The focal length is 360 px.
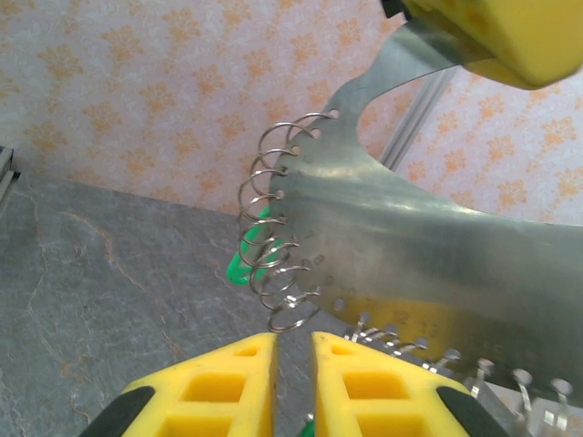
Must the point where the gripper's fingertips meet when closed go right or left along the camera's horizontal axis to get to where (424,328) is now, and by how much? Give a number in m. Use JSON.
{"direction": "right", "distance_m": 0.041}

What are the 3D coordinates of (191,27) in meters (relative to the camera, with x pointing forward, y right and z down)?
(0.579, -0.169, -0.308)

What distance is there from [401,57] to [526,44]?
0.125 ft

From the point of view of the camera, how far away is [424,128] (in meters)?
0.842

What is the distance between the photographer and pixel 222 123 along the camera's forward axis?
0.684 m

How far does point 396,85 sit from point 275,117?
2.029ft

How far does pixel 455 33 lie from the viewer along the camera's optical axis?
0.113 m

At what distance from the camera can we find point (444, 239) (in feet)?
0.372

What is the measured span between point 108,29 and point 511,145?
2.365 ft

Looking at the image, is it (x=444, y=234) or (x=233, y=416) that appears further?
(x=444, y=234)

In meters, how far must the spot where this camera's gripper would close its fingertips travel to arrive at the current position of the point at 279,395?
0.338

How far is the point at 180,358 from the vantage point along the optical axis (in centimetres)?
37.4

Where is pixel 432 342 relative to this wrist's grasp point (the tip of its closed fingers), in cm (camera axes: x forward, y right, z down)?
(2.0, 4.4, 0.6)

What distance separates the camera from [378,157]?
0.880 metres

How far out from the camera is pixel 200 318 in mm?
438

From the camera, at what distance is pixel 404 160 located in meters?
0.873

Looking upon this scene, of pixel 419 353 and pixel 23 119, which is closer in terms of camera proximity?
pixel 419 353

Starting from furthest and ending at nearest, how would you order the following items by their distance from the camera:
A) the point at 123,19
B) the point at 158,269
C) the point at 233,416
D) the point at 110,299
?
the point at 123,19 > the point at 158,269 > the point at 110,299 > the point at 233,416

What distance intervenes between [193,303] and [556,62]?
0.436 m

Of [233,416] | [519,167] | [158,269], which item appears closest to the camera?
[233,416]

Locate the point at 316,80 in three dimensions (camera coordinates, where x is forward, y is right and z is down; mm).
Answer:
(711, 43, -270)

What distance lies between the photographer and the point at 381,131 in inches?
33.16

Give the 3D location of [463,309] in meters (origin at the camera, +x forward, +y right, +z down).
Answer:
(0.110, 0.052, 0.029)

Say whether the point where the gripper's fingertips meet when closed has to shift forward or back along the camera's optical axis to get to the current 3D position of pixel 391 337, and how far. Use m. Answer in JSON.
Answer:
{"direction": "forward", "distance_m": 0.026}

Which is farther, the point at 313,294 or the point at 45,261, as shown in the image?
the point at 45,261

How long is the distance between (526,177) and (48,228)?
2.493 feet

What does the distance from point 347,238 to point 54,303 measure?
36.5 cm
